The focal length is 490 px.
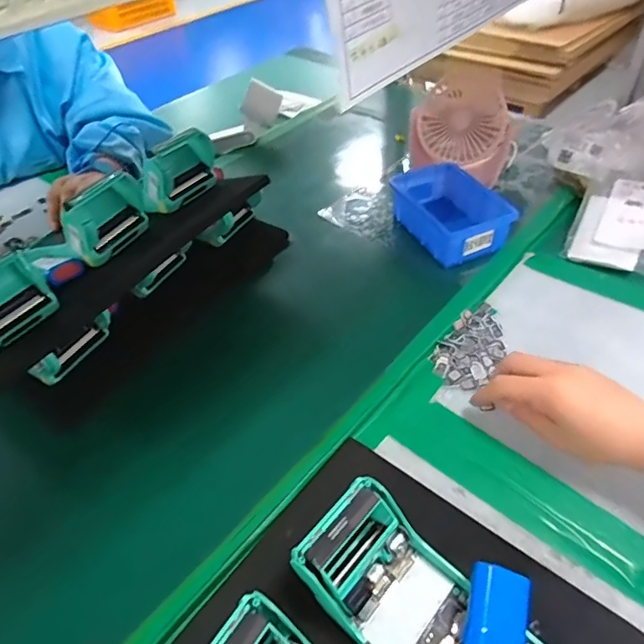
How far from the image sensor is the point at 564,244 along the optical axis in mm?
616

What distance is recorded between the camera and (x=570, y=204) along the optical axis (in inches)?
26.35

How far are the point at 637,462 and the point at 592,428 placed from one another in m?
0.04

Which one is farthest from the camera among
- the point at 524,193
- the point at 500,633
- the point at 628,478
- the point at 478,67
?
the point at 478,67

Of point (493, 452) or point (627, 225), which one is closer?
point (493, 452)

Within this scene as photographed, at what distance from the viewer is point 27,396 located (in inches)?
20.07

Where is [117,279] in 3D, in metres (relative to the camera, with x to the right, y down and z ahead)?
(-0.216, -0.045, 0.516)

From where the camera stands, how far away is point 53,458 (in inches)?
19.76

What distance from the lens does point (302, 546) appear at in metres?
0.32

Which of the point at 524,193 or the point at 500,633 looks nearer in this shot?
the point at 500,633

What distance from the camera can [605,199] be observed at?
63.1 cm

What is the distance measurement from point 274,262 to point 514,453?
1.173 feet

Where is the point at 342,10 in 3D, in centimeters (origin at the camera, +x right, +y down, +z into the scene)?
(1.0, -15.3, 24.0)

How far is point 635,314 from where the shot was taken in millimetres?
530

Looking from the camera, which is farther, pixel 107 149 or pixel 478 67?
pixel 478 67

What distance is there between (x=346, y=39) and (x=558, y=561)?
37.9 centimetres

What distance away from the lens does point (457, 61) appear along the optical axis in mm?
2536

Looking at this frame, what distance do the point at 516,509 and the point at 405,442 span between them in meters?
0.10

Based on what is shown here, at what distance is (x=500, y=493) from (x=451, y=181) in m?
0.42

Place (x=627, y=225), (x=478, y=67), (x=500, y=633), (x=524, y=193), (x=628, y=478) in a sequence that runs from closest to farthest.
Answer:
(x=500, y=633) < (x=628, y=478) < (x=627, y=225) < (x=524, y=193) < (x=478, y=67)

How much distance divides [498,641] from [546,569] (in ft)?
0.28

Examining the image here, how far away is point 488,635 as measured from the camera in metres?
0.29

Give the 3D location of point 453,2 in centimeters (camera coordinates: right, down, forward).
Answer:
(8.2, -20.0, 30.6)
